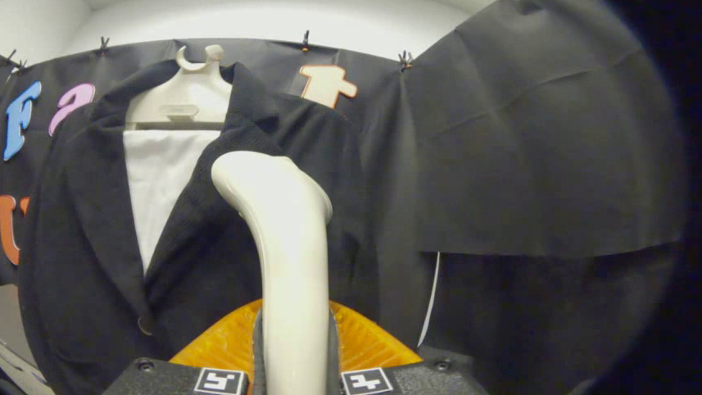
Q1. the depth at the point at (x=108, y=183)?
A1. About 17.4 centimetres.

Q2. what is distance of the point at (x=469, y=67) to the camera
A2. Around 60.7 centimetres.

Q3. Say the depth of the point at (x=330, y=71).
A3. I'd estimate 78.6 centimetres.

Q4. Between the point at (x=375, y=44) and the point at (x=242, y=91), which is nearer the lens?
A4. That would be the point at (x=242, y=91).

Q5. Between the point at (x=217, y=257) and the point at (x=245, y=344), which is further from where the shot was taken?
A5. It's the point at (x=217, y=257).

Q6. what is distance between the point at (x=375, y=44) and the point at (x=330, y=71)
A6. I'd say 34.5 centimetres.

